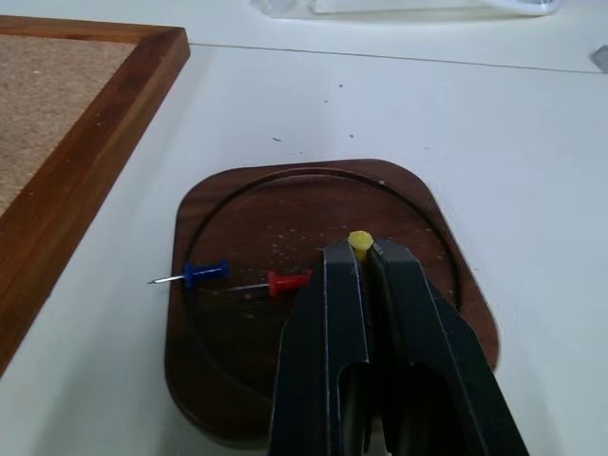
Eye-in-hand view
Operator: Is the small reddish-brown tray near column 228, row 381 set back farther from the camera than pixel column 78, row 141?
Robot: No.
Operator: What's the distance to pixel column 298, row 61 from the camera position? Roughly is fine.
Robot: About 9in.
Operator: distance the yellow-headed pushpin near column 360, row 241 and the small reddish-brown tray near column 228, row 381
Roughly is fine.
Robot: About 2in.
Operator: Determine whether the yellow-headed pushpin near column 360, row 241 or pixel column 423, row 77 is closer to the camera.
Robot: The yellow-headed pushpin near column 360, row 241.
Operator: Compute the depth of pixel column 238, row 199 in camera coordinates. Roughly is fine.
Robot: About 6in.
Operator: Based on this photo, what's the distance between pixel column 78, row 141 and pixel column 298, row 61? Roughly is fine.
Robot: About 5in.
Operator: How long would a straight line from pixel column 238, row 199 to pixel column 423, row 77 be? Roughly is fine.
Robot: About 6in.
